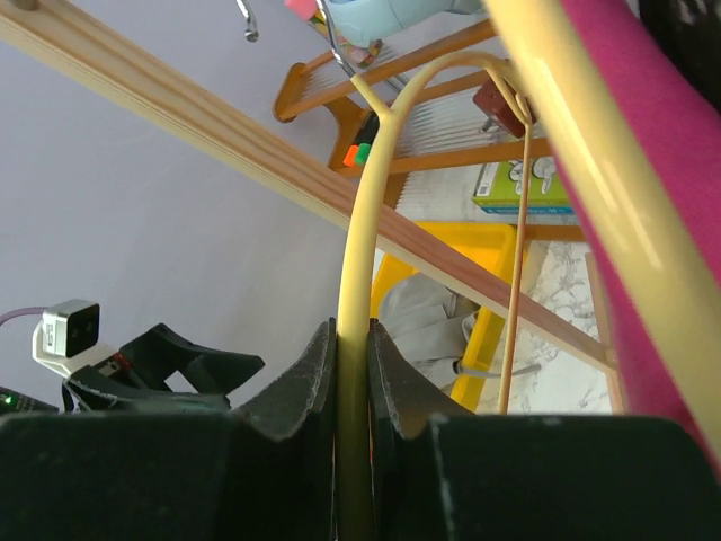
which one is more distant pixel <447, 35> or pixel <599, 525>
pixel <447, 35>

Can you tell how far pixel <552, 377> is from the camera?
52.9 cm

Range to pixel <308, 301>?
90.3 cm

